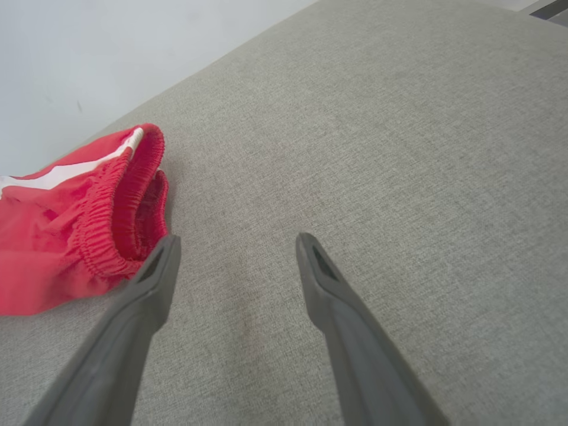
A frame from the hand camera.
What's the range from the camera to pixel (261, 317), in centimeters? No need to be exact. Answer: 14 centimeters
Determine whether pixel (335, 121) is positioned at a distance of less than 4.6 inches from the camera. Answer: nope
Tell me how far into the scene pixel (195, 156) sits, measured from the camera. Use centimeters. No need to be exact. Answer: 23 centimeters
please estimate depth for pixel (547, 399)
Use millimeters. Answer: 105 millimeters
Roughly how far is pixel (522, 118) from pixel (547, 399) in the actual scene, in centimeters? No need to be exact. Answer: 15 centimeters
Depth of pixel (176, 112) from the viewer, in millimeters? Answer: 296 millimeters
